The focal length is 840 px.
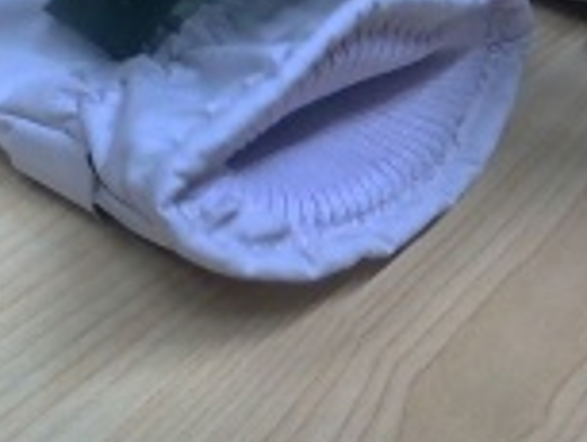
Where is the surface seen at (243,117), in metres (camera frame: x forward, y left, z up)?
(0.159, 0.010, 0.020)

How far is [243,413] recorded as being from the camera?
155 millimetres

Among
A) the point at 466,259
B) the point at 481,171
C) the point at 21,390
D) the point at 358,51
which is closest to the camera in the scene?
the point at 21,390

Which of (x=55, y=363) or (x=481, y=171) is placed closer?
(x=55, y=363)

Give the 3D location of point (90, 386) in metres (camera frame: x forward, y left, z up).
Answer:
(0.155, 0.038, -0.031)

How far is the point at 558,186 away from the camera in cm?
21.9

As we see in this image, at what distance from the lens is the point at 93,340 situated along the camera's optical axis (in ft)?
0.533

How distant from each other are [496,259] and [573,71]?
3.82 inches

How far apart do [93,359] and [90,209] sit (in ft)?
0.142

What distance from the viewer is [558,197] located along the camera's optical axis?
215mm

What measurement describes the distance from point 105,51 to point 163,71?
1.9 centimetres

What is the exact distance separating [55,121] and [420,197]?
0.276 ft

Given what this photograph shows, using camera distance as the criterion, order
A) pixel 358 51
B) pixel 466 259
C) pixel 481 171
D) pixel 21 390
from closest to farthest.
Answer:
pixel 21 390 → pixel 358 51 → pixel 466 259 → pixel 481 171

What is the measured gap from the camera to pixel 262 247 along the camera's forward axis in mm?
164

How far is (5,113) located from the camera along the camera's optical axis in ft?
0.610

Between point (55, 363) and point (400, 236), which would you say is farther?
point (400, 236)

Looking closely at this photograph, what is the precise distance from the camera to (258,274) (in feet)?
0.534

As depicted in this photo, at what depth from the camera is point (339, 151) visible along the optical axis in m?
0.185

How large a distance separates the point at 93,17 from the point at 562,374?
0.124 m

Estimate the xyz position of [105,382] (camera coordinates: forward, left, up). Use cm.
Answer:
(15.6, 3.5, -3.0)

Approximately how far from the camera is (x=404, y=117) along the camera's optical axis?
19.4cm

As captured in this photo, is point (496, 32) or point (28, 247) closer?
point (28, 247)

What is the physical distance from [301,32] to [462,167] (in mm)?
57
